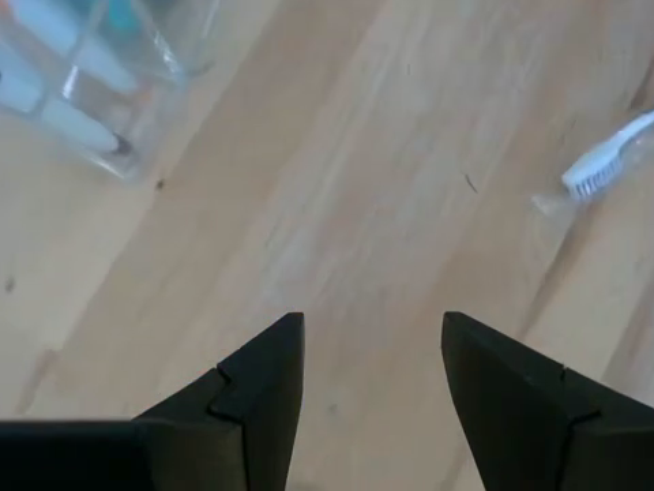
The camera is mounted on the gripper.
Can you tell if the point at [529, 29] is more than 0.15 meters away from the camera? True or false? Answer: True
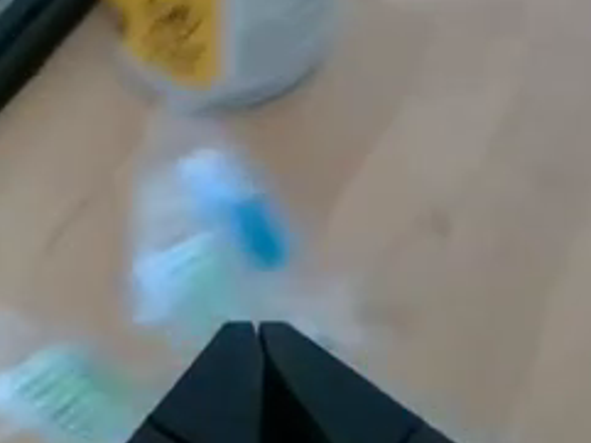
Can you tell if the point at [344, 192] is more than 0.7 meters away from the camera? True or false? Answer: False
